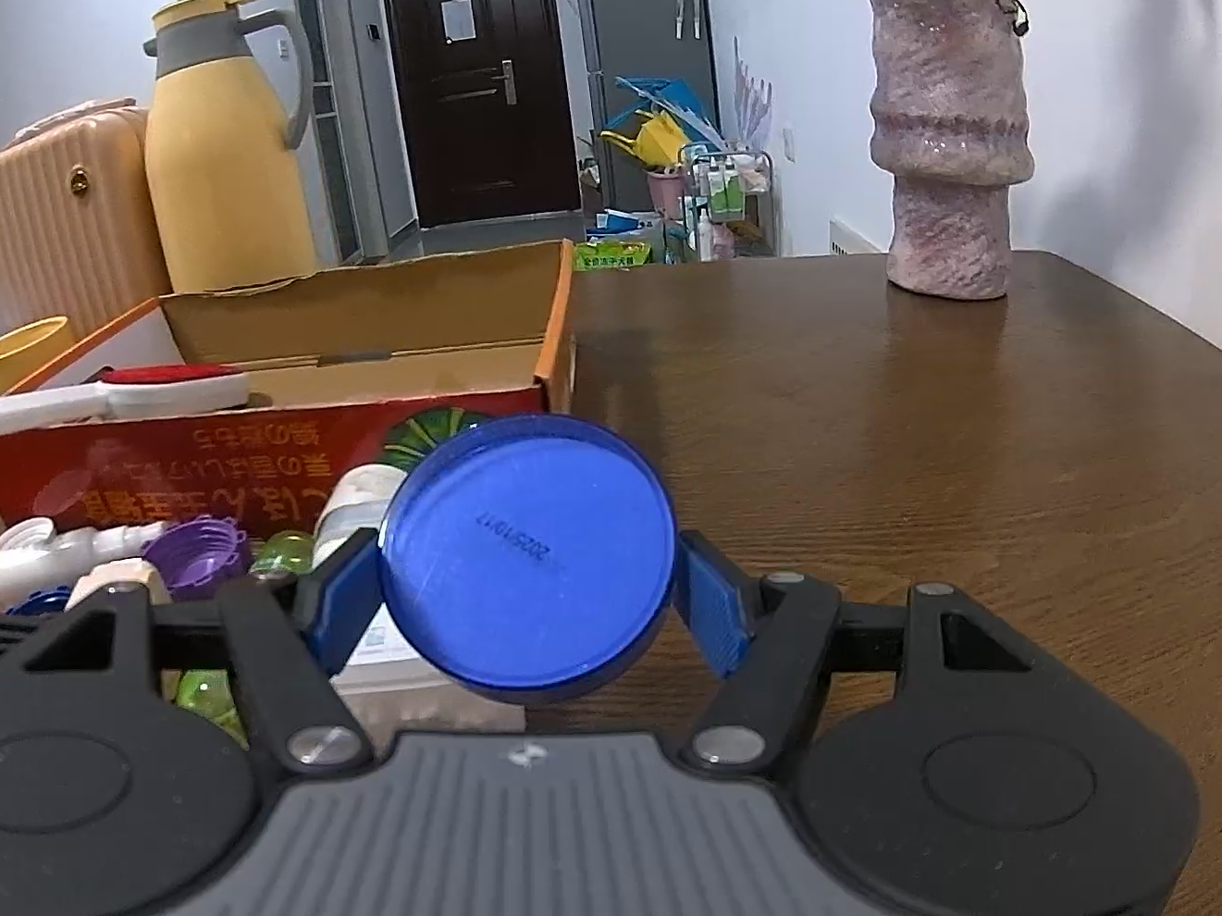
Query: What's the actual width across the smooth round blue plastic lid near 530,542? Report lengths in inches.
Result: 2.2 in
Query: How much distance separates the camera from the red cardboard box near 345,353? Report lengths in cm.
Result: 48.5 cm
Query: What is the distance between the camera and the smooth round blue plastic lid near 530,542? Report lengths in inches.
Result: 5.1 in
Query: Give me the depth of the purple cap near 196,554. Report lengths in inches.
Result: 10.0 in
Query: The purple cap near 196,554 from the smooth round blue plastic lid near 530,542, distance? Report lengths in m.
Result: 0.189 m
